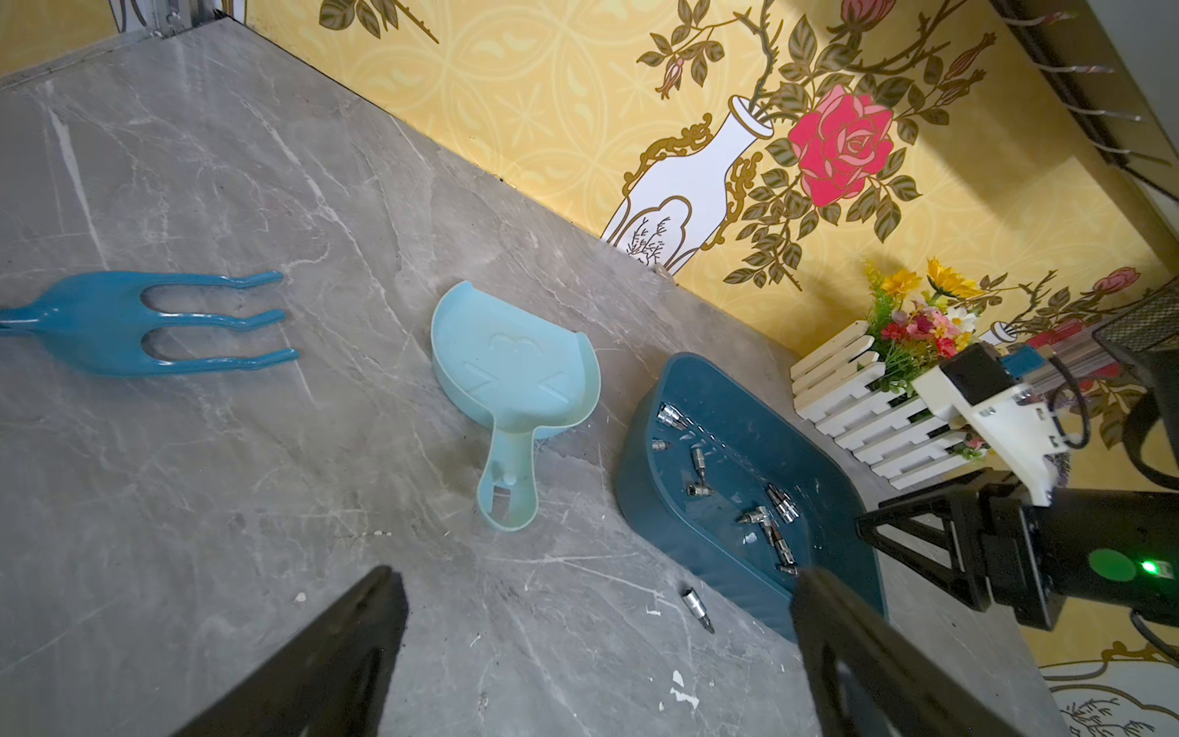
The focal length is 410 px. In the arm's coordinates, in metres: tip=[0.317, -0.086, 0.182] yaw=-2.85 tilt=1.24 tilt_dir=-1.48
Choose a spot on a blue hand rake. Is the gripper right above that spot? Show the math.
Blue hand rake: at (147, 323)
Going straight down, the gripper lands at: (417, 673)
Error right in the image: about -0.184 m
Error up in the image: about 0.137 m
Image right, in the arm's axes = (cos(yaw), sin(yaw)) = (cos(-2.85), sin(-2.85)) = (-0.958, -0.287)
Image up, in the arm's axes = (-sin(yaw), cos(yaw)) = (0.287, -0.958)
Move = error right * image right + error up * image up = -0.184 * (-0.958, -0.287) + 0.137 * (0.287, -0.958) = (0.216, -0.078) m
Target = tip + move = (0.317, -0.086) + (0.216, -0.078) = (0.533, -0.164) m
Length of the move = sqrt(0.216^2 + (-0.078)^2) = 0.230 m
Lined up (within 0.02 m)? 0.230 >= 0.02, so no
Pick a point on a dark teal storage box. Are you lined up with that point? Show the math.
Dark teal storage box: at (663, 510)
Going straight down, the gripper lands at: (417, 673)
Error right in the image: about 0.130 m
Error up in the image: about 0.087 m
Image right, in the arm's axes = (cos(yaw), sin(yaw)) = (cos(-2.85), sin(-2.85)) = (-0.958, -0.287)
Image up, in the arm's axes = (-sin(yaw), cos(yaw)) = (0.287, -0.958)
Move = error right * image right + error up * image up = 0.130 * (-0.958, -0.287) + 0.087 * (0.287, -0.958) = (-0.100, -0.121) m
Target = tip + move = (0.317, -0.086) + (-0.100, -0.121) = (0.217, -0.207) m
Length of the move = sqrt((-0.100)^2 + (-0.121)^2) = 0.157 m
Lined up (within 0.02 m)? 0.157 >= 0.02, so no
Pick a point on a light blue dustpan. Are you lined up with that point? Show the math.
Light blue dustpan: at (509, 376)
Going straight down, the gripper lands at: (417, 673)
Error right in the image: about 0.024 m
Error up in the image: about 0.190 m
Image right, in the arm's axes = (cos(yaw), sin(yaw)) = (cos(-2.85), sin(-2.85)) = (-0.958, -0.287)
Image up, in the arm's axes = (-sin(yaw), cos(yaw)) = (0.287, -0.958)
Move = error right * image right + error up * image up = 0.024 * (-0.958, -0.287) + 0.190 * (0.287, -0.958) = (0.032, -0.189) m
Target = tip + move = (0.317, -0.086) + (0.032, -0.189) = (0.349, -0.275) m
Length of the move = sqrt(0.032^2 + (-0.189)^2) = 0.192 m
Lined up (within 0.02 m)? 0.192 >= 0.02, so no
